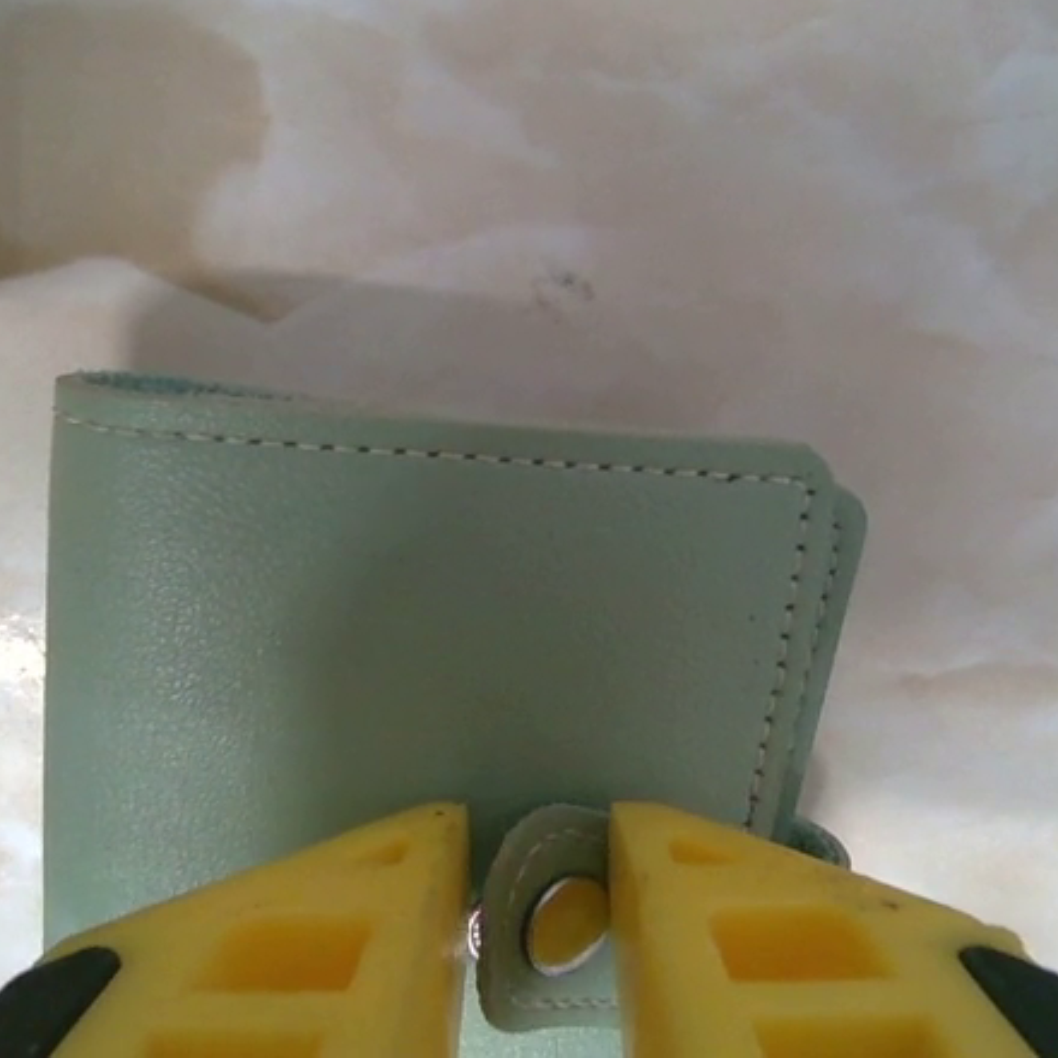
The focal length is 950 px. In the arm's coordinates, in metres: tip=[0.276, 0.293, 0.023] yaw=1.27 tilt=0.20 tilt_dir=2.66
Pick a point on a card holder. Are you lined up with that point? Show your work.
Card holder: at (414, 626)
Where the gripper would land: (540, 848)
Error right in the picture ≈ -0.012 m
Error up in the picture ≈ 0.025 m
Picture right, in the arm's axes = (cos(yaw), sin(yaw)) = (cos(1.27), sin(1.27)) = (0.296, 0.955)
Picture up, in the arm's axes = (-sin(yaw), cos(yaw)) = (-0.955, 0.296)
Move = error right × picture right + error up × picture up = -0.012 × (0.296, 0.955) + 0.025 × (-0.955, 0.296) = (-0.027, -0.004) m
Goal = tip + move = (0.276, 0.293) + (-0.027, -0.004) = (0.249, 0.289) m
Distance to move = √((-0.027)² + (-0.004)²) = 0.027 m
Lined up (within 0.02 m)? 0.027 ≥ 0.02, so no
